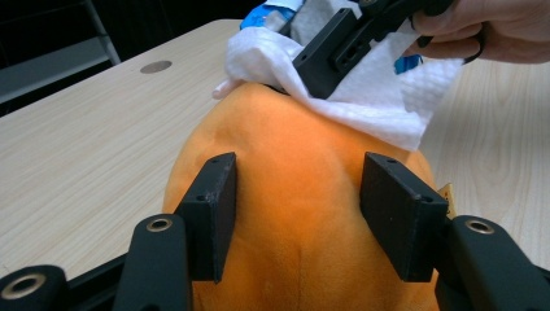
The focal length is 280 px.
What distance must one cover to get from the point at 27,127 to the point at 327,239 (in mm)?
407

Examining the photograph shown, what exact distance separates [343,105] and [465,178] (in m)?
0.142

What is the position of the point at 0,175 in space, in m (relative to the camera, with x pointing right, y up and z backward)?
(-0.264, -0.019, -0.270)

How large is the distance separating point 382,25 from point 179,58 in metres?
0.397

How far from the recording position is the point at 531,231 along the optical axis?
0.166 m

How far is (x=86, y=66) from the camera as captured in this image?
5.779 feet

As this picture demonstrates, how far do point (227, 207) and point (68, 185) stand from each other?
233 millimetres

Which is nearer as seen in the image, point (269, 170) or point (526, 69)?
point (269, 170)

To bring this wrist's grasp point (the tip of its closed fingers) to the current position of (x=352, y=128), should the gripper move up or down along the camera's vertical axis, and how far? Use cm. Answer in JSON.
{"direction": "up", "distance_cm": 1.8}

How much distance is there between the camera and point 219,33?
544 millimetres

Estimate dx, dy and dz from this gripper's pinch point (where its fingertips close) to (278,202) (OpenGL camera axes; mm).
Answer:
(-8, -8, 20)

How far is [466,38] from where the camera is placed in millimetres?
171

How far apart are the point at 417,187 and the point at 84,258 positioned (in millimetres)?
208

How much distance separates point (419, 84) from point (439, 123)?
13.9 cm

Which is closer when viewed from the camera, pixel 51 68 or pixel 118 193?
pixel 118 193

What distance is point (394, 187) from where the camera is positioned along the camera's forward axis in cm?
7.9

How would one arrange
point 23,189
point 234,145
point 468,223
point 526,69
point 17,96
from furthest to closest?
point 17,96, point 526,69, point 23,189, point 234,145, point 468,223

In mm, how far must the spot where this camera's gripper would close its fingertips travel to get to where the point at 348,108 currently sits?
35

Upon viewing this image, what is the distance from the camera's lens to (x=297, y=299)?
0.285 ft

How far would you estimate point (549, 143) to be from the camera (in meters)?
0.219

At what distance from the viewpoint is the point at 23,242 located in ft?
0.665

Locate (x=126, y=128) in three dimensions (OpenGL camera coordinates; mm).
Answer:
(-164, 30, -309)

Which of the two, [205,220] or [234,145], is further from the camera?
[234,145]

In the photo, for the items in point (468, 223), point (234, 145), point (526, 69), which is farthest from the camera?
point (526, 69)

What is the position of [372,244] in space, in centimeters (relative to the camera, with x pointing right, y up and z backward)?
(3.2, -2.9, -9.1)

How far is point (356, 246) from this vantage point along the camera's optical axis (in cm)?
9.0

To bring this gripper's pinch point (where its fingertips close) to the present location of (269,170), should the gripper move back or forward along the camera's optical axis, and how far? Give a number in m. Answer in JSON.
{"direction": "back", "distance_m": 0.018}
